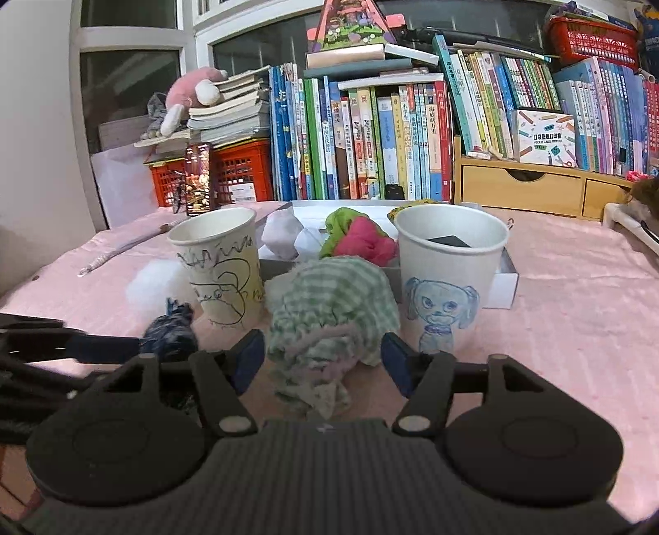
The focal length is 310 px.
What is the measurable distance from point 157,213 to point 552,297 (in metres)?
0.83

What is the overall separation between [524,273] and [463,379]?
0.854 ft

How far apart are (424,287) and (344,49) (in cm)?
54.2

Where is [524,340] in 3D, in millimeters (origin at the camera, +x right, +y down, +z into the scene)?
(150, 59, 193)

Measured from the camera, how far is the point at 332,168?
59.9 centimetres

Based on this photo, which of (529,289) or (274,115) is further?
(274,115)

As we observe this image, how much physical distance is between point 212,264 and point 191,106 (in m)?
0.57

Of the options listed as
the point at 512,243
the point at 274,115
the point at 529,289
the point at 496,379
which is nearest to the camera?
the point at 496,379

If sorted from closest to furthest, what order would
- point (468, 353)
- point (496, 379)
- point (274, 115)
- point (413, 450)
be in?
point (413, 450), point (496, 379), point (468, 353), point (274, 115)

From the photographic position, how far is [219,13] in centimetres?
65.1

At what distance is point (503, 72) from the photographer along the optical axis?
0.42m

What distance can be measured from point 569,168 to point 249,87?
64.9 cm

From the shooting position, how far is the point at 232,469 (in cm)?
4.2

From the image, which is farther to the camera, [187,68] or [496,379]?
[187,68]

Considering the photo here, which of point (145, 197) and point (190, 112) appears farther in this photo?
point (145, 197)

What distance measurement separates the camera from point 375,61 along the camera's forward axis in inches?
18.78

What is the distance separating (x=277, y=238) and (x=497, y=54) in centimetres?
53.0

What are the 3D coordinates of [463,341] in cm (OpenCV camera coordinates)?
(9.5, 5.4, 19.3)

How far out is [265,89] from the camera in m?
0.54

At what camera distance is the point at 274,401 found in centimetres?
17.5

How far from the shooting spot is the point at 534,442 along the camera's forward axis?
0.140 feet

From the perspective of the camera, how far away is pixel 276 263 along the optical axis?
27.8cm

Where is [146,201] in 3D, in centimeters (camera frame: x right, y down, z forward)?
(-49.0, -16.8, 72.0)
